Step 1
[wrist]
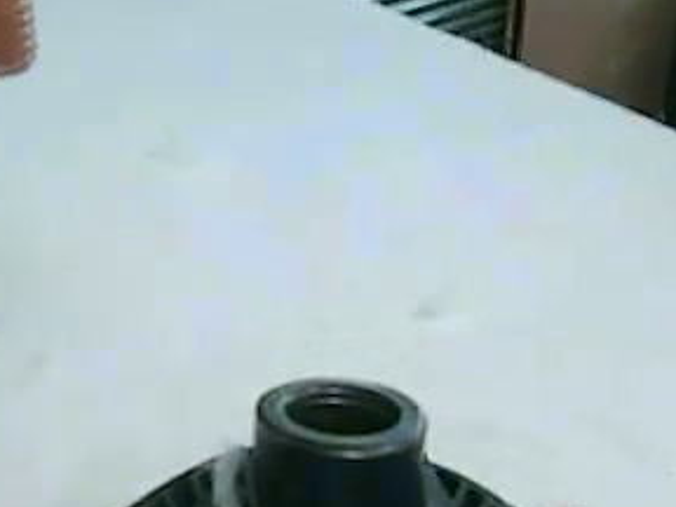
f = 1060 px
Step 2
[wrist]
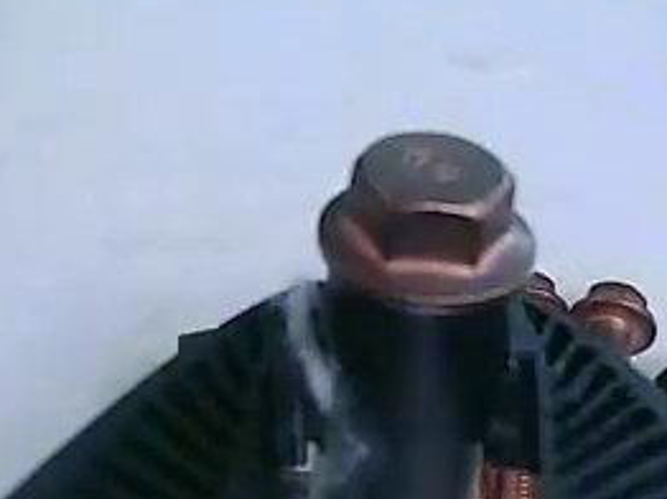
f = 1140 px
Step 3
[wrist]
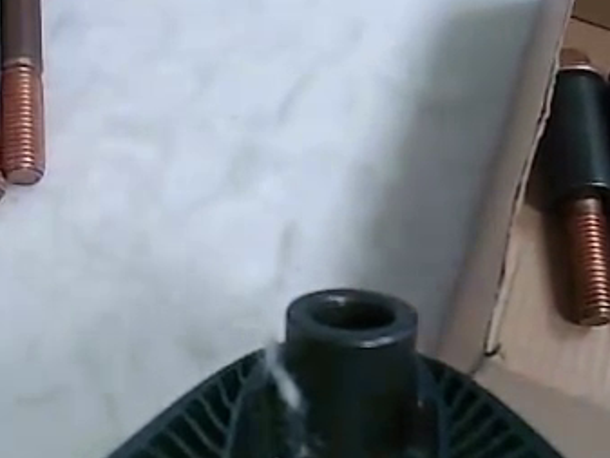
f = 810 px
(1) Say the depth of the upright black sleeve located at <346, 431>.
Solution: 119 mm.
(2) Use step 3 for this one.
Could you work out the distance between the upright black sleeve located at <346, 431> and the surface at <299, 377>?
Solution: 11 mm.
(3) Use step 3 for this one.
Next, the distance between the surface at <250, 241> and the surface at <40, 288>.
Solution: 49 mm.
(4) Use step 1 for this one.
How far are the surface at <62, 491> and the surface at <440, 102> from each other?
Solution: 274 mm.
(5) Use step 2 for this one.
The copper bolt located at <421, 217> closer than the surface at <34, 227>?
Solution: Yes.
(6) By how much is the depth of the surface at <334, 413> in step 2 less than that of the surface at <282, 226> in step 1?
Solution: 263 mm.
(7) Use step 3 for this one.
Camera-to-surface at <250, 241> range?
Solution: 202 mm.
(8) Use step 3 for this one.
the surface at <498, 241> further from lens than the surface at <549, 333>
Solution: No.
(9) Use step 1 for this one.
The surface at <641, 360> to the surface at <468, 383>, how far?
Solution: 64 mm.
